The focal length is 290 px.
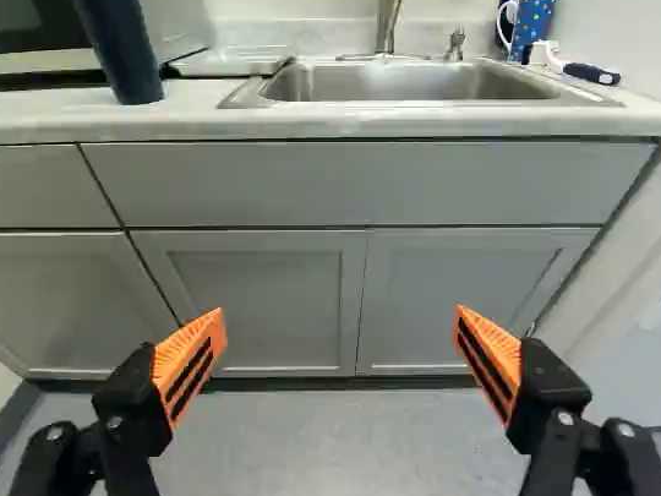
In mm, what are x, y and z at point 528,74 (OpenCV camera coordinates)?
(428, -377, 623)

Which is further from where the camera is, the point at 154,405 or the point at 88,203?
the point at 88,203

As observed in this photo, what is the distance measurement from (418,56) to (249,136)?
636 millimetres

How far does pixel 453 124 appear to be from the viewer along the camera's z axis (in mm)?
434

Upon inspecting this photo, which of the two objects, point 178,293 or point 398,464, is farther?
point 398,464

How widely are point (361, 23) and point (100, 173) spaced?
0.78 meters

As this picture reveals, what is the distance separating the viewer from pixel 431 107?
44.5 cm

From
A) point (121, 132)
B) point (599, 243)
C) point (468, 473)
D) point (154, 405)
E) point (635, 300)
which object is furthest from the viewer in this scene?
point (468, 473)

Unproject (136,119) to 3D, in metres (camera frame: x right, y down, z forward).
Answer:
(-0.287, -0.190, 0.441)

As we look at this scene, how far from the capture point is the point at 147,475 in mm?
90

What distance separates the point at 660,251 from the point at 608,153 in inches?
7.59

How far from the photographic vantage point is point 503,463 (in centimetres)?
76.5

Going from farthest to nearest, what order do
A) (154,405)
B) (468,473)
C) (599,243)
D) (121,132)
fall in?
1. (468,473)
2. (599,243)
3. (121,132)
4. (154,405)

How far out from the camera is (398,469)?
2.506 feet

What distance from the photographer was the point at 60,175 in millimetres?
480

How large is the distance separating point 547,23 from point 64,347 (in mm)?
1437

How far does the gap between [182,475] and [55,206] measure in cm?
72.4

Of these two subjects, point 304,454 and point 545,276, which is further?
point 304,454

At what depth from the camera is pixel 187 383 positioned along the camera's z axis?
14.0 centimetres

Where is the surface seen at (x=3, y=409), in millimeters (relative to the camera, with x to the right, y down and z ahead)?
(-926, 457, 805)

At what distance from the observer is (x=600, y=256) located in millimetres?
577

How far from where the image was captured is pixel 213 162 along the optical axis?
46.8 centimetres

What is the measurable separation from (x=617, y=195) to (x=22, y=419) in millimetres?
1590
